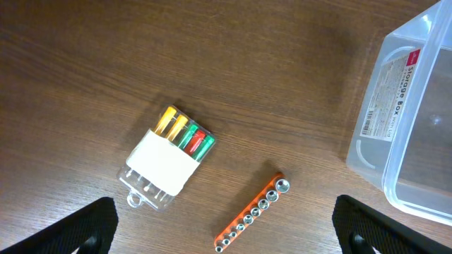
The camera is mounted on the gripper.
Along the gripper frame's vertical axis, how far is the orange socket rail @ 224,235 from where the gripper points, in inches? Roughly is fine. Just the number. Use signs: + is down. +7
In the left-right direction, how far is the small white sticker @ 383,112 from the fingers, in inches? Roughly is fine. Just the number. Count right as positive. +6
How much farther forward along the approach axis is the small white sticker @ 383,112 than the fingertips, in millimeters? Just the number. 127
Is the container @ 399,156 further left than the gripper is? No
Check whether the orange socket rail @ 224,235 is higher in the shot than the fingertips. No
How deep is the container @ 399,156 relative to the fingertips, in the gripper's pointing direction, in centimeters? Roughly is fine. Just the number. 8
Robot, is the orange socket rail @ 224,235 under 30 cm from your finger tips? Yes
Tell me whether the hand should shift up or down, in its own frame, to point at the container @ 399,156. down
